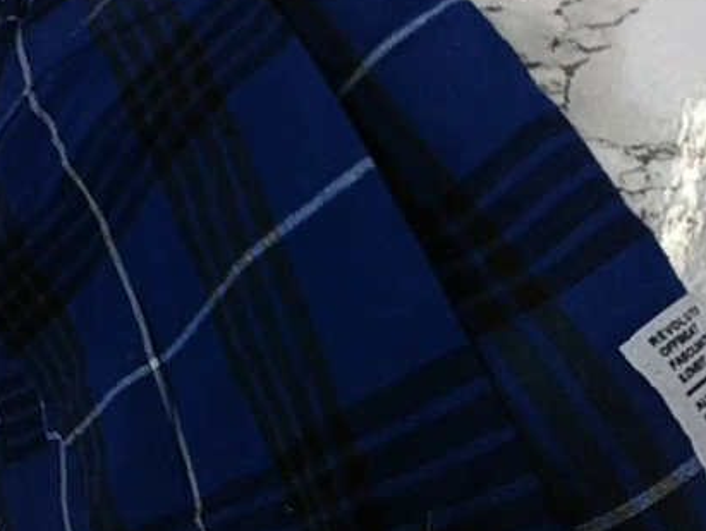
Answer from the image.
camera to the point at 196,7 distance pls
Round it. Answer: Depth: 7 inches.
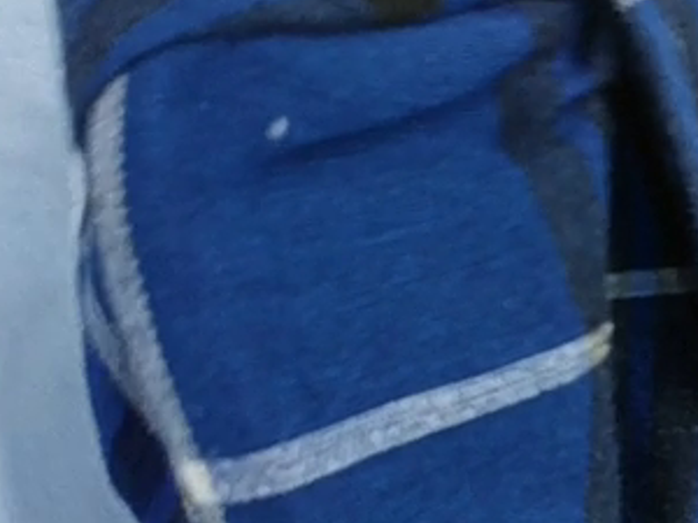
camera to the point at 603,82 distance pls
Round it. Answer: Depth: 3 inches.
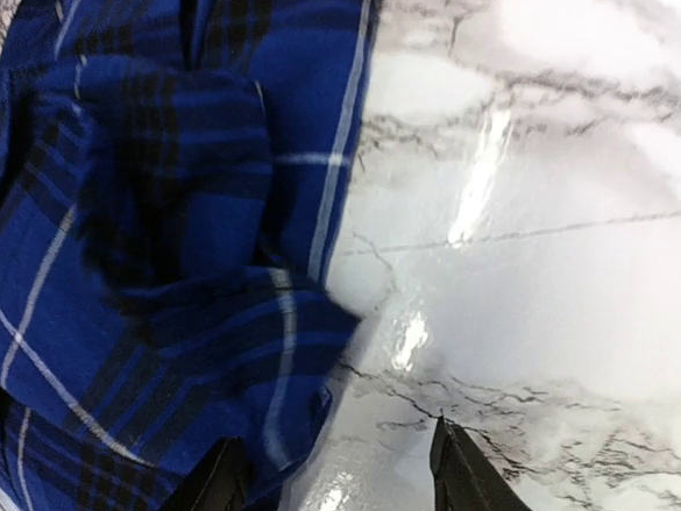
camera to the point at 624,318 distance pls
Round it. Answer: Depth: 4 inches.
